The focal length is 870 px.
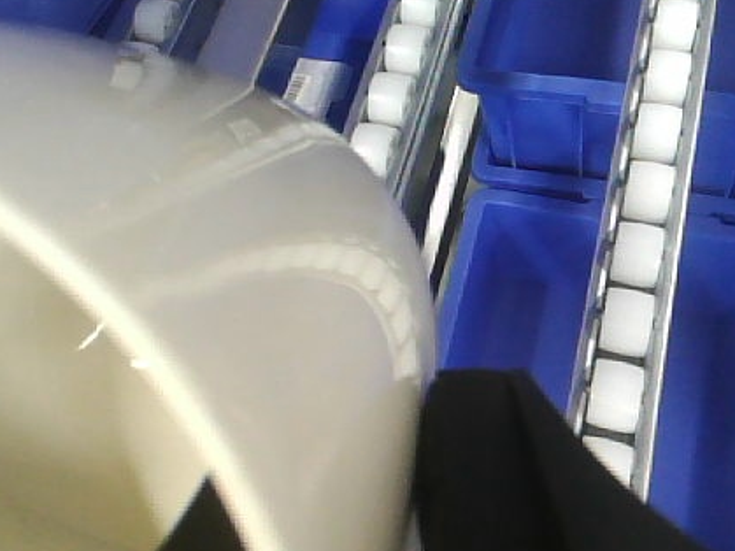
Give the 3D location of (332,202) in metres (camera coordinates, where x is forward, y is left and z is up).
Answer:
(0.108, 0.004, 0.009)

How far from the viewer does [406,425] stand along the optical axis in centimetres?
10.4

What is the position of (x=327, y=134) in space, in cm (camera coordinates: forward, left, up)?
(13.1, 0.6, 2.1)

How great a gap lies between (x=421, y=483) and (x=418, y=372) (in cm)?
1.6

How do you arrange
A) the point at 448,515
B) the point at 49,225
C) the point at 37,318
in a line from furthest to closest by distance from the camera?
1. the point at 37,318
2. the point at 448,515
3. the point at 49,225

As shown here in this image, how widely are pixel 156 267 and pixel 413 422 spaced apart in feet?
0.145

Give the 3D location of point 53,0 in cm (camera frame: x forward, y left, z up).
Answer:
(50.2, 18.2, 16.0)

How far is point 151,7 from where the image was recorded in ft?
1.783

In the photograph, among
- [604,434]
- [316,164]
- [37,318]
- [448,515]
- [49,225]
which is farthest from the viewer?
[604,434]

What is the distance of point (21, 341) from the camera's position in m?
0.167

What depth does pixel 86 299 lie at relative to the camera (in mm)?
68

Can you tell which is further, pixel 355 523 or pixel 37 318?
pixel 37 318

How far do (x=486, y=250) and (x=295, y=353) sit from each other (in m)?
0.783

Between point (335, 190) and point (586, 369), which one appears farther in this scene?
point (586, 369)

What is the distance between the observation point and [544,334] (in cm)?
86.5

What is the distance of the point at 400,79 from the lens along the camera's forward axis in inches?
19.10

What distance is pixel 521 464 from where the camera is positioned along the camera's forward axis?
0.097 meters

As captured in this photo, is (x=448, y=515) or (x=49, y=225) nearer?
(x=49, y=225)

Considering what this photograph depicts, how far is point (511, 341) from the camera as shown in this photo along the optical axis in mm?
870

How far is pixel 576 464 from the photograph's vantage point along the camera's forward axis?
9.3cm

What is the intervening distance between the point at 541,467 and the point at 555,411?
0.050ft

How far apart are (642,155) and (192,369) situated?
401 millimetres

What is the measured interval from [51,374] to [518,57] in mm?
777
